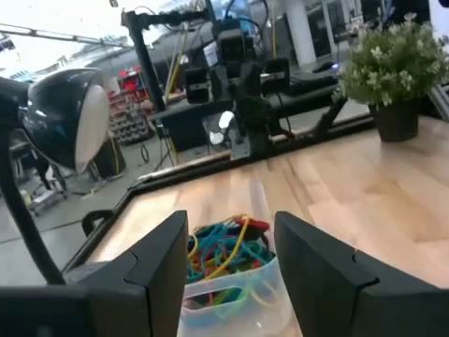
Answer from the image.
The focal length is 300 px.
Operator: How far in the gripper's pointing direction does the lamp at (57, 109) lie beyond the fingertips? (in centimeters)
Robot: 22.4
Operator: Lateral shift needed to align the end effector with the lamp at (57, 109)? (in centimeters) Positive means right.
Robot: -16.6
